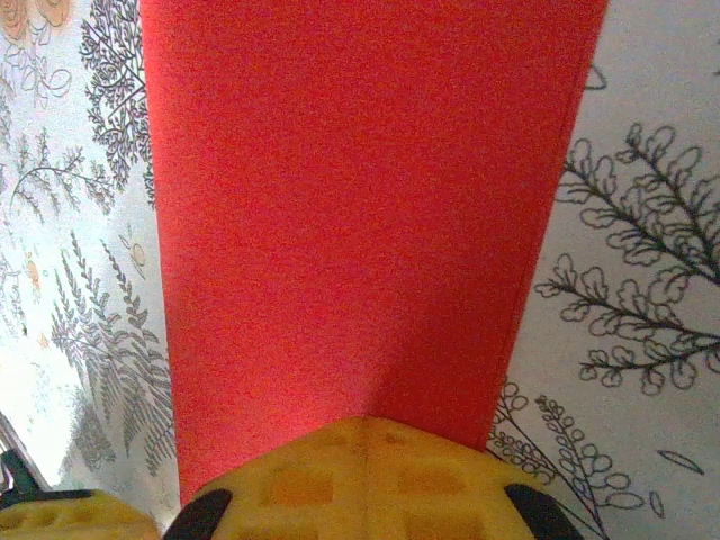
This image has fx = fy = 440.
the point at x=218, y=451 or the point at x=480, y=420 nearer camera: point at x=480, y=420
the point at x=630, y=263 depth estimate (mm): 55
the point at x=239, y=55 camera range (mm): 89
